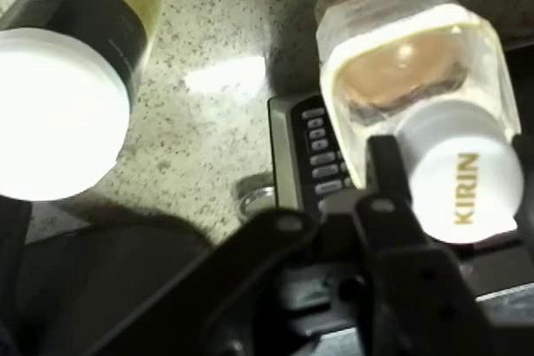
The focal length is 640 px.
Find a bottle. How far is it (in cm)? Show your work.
Position in the image: (415, 81)
Edges: (334, 128), (509, 84)
Size in pixels = sqrt((509 - 334)**2 + (128 - 84)**2) = 180 px
Actual size ~ 5.6 cm
Depth = focal length * actual size / size in pixels = 640 * 5.6 / 180 = 19.9 cm
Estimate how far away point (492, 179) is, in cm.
15.7
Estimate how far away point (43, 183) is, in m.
0.322
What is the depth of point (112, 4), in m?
0.377
